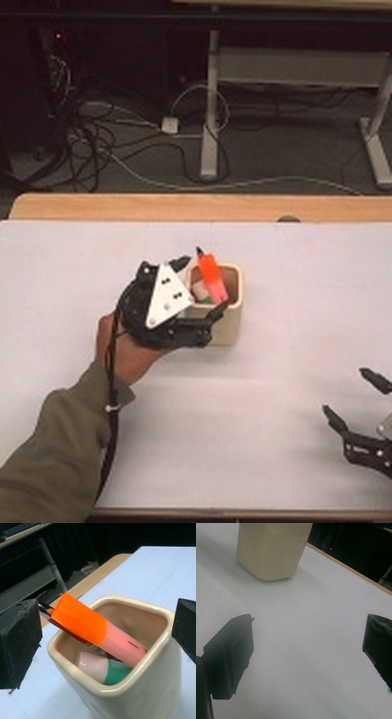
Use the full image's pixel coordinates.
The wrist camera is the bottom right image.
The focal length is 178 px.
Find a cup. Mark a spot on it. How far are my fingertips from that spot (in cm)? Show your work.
Where the fingertips would meet: at (308, 631), depth ≈ 11.2 cm
Cup: at (273, 549), depth ≈ 23.4 cm
Forward = object depth - fingertip depth = 23.4 - 11.2 = 12.2 cm
Right of the fingertips ≈ -3.7 cm
Down from the fingertips ≈ -10.1 cm
Total distance = √(forward² + right² + down²) = √(12.2² + (-3.7)² + (-10.1)²) = 16.3 cm
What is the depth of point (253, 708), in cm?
12.9
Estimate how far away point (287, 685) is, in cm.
15.3
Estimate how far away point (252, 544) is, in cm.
24.1
